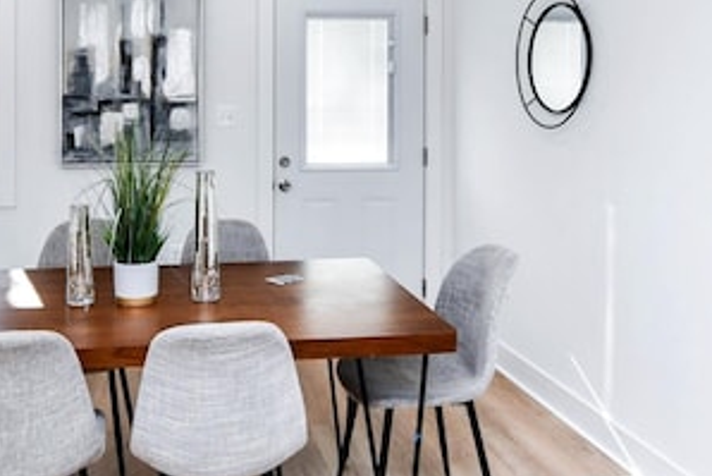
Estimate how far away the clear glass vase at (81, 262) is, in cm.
235.0
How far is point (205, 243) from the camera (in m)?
2.400
